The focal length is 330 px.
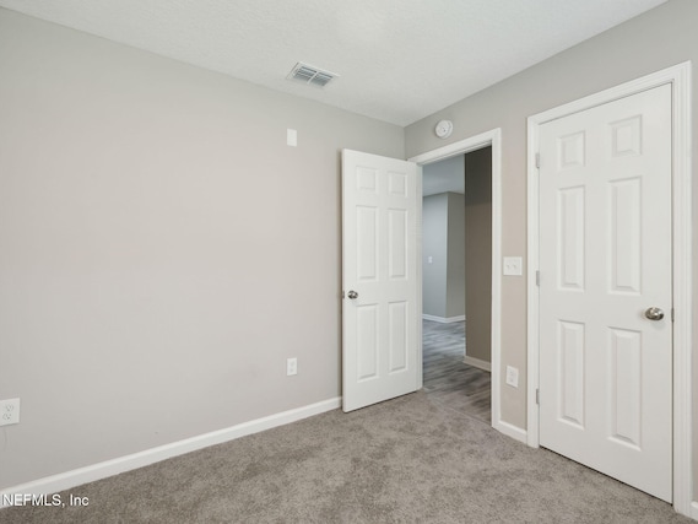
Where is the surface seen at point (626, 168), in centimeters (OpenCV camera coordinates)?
(146, -49, 177)

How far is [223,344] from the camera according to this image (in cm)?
223

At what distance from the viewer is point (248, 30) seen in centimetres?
183

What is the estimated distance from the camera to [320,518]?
1.55 m

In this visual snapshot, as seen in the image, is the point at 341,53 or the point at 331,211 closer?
the point at 341,53

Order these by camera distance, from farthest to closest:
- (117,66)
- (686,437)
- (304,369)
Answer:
(304,369) > (117,66) > (686,437)

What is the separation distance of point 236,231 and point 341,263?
87cm

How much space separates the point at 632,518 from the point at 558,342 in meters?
0.85

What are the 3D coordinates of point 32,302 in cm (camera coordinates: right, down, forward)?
(-161, 21, 168)

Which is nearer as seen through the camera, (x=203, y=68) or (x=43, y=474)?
(x=43, y=474)

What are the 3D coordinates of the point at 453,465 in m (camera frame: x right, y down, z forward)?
(0.60, 1.18, 1.94)

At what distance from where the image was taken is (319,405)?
2.64 meters

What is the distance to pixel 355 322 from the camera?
2670 mm

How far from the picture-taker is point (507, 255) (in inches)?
91.8

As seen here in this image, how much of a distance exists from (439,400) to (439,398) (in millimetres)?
53

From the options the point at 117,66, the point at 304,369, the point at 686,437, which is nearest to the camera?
the point at 686,437

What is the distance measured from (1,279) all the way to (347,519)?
6.61 ft

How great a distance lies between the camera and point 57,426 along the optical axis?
5.69 ft

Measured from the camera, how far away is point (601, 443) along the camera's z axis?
1.87 meters

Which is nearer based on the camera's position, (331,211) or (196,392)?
(196,392)

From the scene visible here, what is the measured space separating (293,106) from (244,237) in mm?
1079

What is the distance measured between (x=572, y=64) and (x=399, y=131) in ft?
4.73

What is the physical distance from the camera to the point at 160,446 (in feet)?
6.59
